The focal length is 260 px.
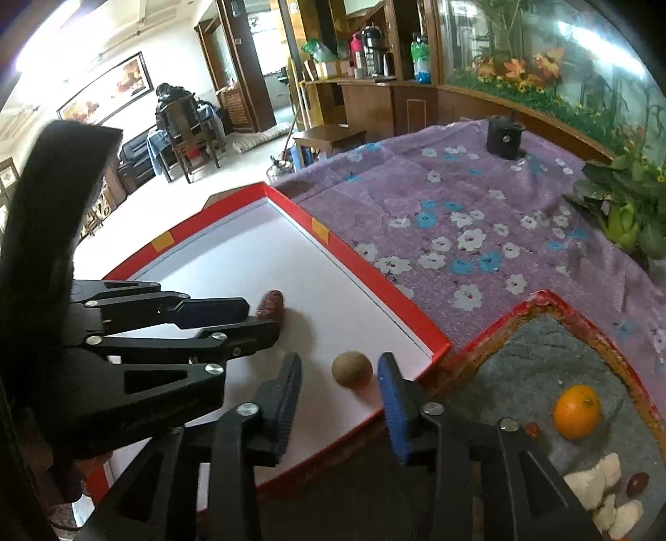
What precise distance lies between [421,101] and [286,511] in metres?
1.52

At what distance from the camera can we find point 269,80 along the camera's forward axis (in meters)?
3.00

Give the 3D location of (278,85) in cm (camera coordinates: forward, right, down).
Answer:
(317.1, -96.8, -355.8)

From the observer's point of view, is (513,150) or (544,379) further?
(513,150)

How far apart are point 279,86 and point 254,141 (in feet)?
5.71

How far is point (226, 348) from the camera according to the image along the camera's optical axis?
111 millimetres

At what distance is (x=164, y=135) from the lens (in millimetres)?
2111

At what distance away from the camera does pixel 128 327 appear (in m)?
0.11

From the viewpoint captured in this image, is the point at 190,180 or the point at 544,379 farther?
the point at 190,180

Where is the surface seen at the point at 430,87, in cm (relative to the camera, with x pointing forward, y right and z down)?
(91.9, 48.2, -106.3)

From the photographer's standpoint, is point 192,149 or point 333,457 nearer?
point 333,457

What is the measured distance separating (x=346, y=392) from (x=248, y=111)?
3.91 metres

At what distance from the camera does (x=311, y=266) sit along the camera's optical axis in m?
0.20

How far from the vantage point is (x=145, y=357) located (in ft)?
0.26

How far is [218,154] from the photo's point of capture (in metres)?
2.75

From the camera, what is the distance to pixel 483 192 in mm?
244

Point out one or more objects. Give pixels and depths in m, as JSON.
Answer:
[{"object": "tray", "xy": [358, 266], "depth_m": 0.177}]

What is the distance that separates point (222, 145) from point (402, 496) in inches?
143.64
